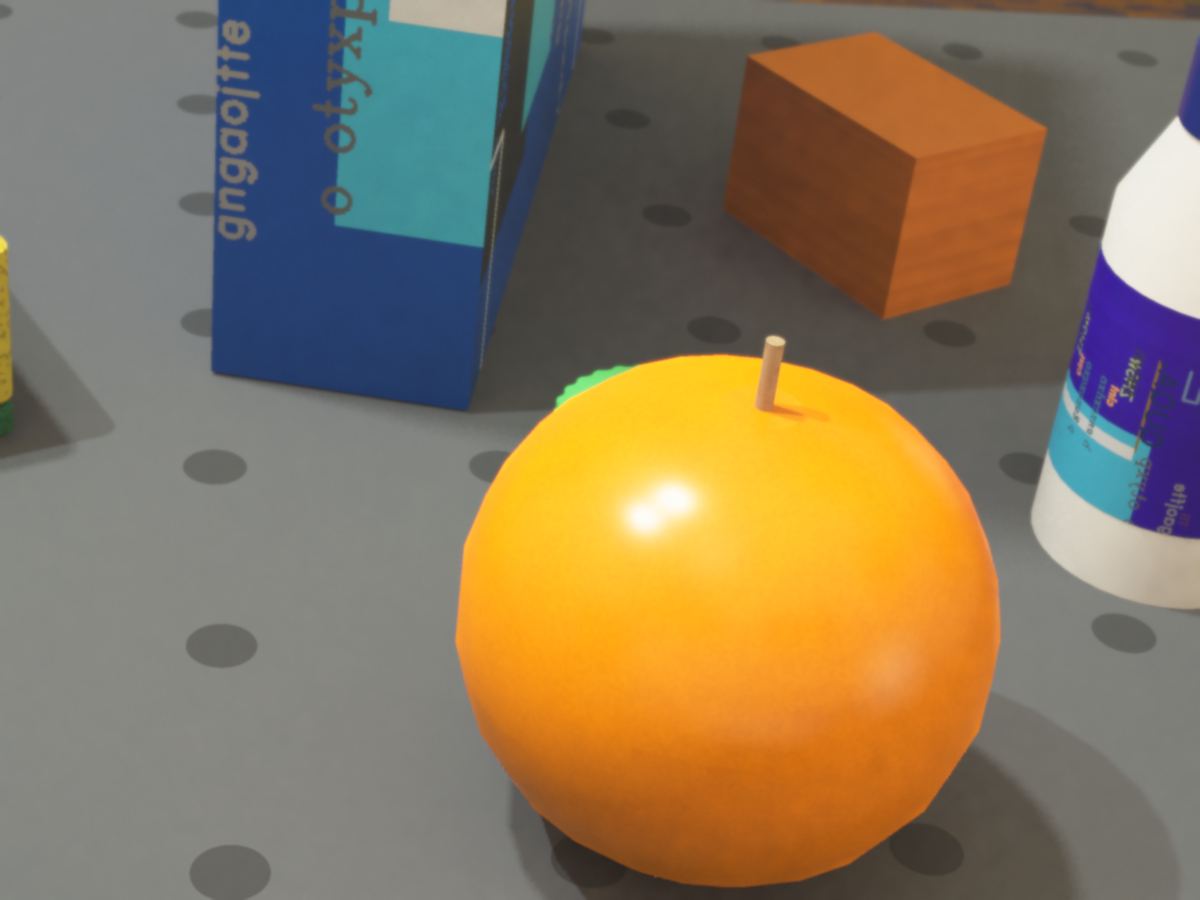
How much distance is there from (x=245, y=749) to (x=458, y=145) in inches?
4.62

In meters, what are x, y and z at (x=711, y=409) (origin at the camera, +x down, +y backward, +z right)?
(-0.005, -0.293, 0.015)

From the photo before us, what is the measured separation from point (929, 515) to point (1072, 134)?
0.297m

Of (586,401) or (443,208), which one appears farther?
(443,208)

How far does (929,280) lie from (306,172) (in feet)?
0.476

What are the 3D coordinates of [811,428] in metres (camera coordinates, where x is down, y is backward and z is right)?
(-0.003, -0.292, 0.028)

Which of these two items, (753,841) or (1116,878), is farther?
(1116,878)

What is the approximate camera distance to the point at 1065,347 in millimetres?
467

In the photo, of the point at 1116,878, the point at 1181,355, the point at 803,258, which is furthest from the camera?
the point at 803,258

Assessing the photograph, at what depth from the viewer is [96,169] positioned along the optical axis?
1.594 ft

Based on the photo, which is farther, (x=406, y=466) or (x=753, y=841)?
(x=406, y=466)

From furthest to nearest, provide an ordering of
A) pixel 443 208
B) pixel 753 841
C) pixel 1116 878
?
pixel 443 208
pixel 1116 878
pixel 753 841

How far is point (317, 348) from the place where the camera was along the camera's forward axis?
41.4 centimetres

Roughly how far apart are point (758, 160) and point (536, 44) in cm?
6.8

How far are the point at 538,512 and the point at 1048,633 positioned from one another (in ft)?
0.411

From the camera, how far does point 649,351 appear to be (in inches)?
17.55

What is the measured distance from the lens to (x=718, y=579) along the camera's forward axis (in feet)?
0.909

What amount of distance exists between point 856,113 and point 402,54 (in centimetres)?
12.1

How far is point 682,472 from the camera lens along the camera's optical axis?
11.19 inches

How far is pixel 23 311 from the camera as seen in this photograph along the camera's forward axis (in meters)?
0.432

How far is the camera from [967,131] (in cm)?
46.2

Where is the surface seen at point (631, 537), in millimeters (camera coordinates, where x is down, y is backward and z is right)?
(11, -281, 4)

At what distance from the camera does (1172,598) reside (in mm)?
389
